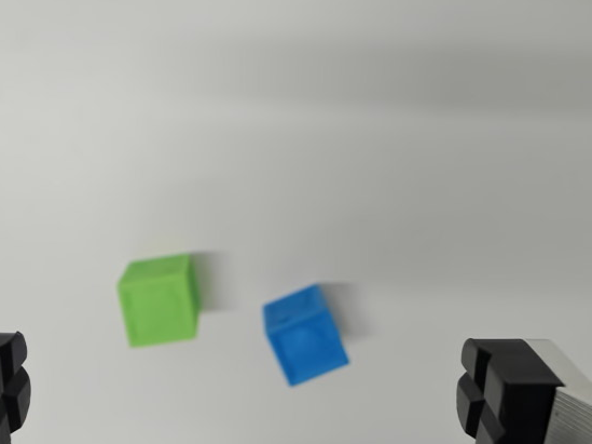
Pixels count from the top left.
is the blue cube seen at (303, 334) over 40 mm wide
Yes

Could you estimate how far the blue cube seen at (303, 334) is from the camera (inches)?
It's roughly 17.3 in from the lens.

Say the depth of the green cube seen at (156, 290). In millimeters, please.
The green cube seen at (156, 290) sits about 422 mm away.

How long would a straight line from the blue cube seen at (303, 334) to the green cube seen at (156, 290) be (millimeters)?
About 122 mm.

